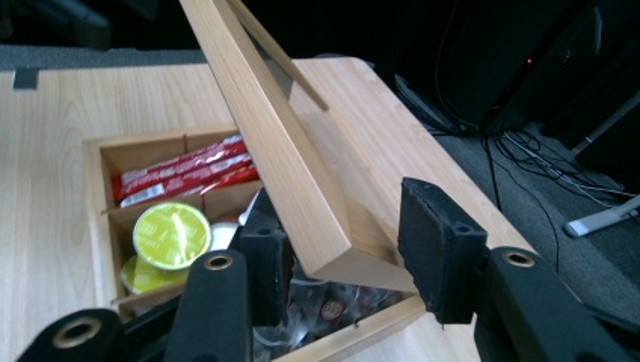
Prompt: camera to point (443, 106) distance pls
Report lengths in m. Roughly is fine. Tell me briefly.
Response: It's 1.7 metres away.

Prompt: So how far away from us is point (438, 92) in this picture (m)? Roughly is fine. Tell me briefly.
Response: Somewhere near 1.5 metres.

Prompt: Does point (278, 317) sit beyond the 0.05 metres mark from the camera?
Response: Yes

Prompt: Checking: how far is point (500, 127) from my camera right now (m)? Roughly is fine. Tell me briefly.
Response: Approximately 1.7 metres.

Prompt: What's the range from the camera to point (462, 24) (m)? Roughly is fine. Tell me briefly.
Response: It's 1.4 metres away.

Prompt: Depth of point (610, 192) from the viewer (m)? Roughly is fine. Tell me briefly.
Response: About 1.7 metres from the camera.

